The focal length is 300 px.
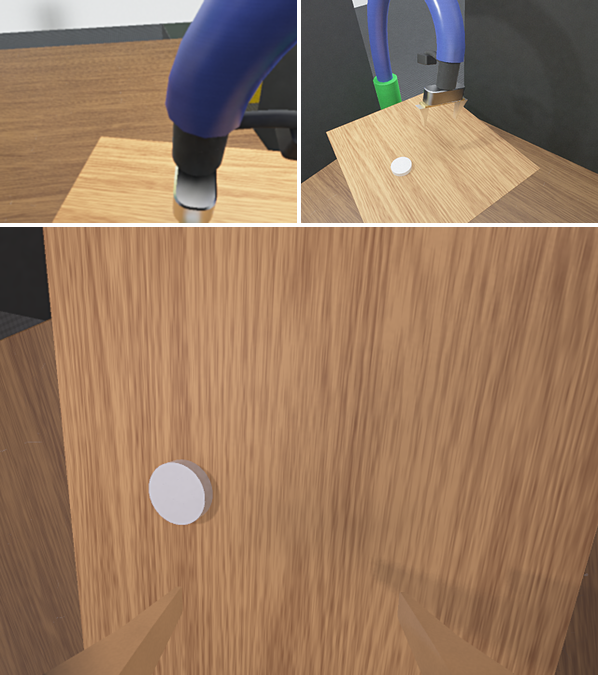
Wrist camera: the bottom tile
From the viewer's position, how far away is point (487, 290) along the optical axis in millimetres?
169

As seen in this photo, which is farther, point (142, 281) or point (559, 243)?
point (142, 281)

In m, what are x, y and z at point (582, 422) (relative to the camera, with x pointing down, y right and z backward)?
(-0.016, 0.158, -0.168)

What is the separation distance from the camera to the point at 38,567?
0.316 metres

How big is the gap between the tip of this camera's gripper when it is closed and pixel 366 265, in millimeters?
190

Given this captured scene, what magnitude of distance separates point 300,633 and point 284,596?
0.033 meters

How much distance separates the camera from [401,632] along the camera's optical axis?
0.220 metres

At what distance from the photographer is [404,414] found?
0.192 m

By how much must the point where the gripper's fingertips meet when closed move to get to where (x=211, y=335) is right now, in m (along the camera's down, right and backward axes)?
(-0.148, -0.060, -0.086)

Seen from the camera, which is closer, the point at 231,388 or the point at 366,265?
the point at 366,265

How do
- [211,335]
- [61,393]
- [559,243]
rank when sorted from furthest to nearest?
[61,393], [211,335], [559,243]

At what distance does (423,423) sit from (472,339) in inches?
2.13

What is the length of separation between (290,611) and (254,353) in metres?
0.201

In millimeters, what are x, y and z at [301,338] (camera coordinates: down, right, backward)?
(-75, 2, -200)

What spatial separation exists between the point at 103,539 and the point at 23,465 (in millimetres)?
110

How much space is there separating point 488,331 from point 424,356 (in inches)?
1.39

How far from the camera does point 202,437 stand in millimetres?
234

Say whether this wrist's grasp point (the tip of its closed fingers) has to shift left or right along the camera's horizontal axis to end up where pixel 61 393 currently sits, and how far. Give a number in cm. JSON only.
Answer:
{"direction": "left", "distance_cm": 20.4}

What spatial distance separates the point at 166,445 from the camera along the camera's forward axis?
0.244 metres

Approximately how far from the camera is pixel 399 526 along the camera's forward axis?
206mm

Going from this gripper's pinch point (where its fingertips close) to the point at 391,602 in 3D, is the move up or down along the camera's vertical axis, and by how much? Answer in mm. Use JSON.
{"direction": "down", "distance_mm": 44}

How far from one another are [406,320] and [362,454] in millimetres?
87

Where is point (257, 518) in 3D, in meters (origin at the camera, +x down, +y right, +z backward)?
(0.053, -0.032, -0.234)

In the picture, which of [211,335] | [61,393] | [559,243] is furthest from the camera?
[61,393]

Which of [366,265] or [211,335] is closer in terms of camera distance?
[366,265]

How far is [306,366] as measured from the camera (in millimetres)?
203

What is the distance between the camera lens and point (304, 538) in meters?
0.227
